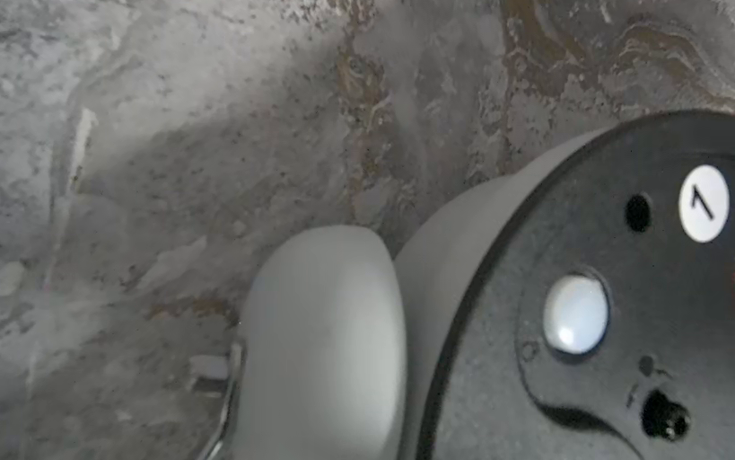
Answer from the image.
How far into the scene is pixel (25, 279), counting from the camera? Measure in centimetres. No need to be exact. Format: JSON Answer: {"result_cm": 10}
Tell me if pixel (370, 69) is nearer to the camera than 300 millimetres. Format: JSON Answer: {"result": true}
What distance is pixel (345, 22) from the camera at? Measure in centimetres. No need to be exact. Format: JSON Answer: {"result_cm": 12}
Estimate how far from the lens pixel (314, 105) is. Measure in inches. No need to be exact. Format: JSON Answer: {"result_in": 5}
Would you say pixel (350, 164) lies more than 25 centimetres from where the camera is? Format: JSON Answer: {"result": false}
